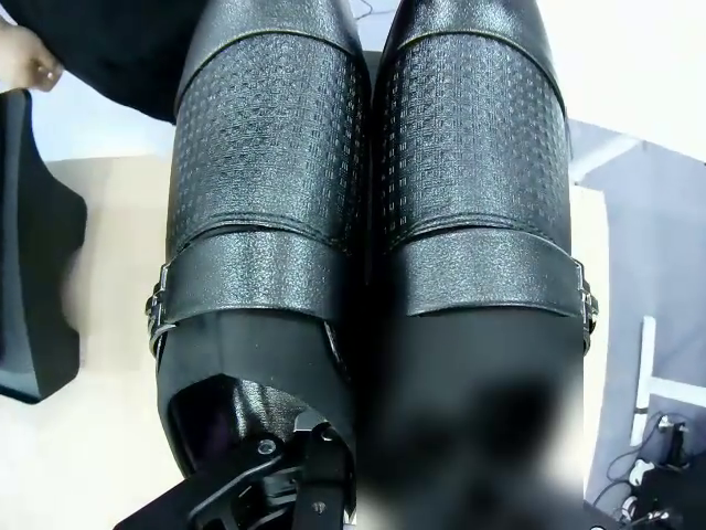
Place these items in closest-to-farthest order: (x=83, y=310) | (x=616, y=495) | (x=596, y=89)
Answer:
(x=83, y=310), (x=596, y=89), (x=616, y=495)

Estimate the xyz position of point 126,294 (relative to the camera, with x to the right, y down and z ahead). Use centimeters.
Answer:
(-19.6, 1.8, 30.6)

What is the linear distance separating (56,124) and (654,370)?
233.3 centimetres

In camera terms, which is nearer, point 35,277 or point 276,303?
point 276,303

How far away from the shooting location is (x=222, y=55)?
127 mm

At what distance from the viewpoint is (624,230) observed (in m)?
1.127

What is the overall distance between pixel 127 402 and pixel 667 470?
5.015 ft

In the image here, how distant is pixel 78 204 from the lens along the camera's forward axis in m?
0.296

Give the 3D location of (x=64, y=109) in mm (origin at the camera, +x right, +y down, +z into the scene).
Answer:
(-1077, -607, 1118)

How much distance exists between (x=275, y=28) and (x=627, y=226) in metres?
1.386

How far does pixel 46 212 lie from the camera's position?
0.828ft

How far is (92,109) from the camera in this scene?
1122 mm

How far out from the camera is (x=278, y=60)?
0.412 ft

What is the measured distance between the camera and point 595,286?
1.050ft

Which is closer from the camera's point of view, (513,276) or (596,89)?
(513,276)

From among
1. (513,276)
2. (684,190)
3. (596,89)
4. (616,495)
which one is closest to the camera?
(513,276)

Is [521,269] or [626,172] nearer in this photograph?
[521,269]

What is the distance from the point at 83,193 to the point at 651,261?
1528 millimetres

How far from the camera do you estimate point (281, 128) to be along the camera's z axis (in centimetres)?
12.4

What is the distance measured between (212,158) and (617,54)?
479 mm

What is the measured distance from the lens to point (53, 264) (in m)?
0.266

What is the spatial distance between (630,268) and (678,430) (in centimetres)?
63.3

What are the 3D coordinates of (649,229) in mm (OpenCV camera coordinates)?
(1041, -155, 1131)
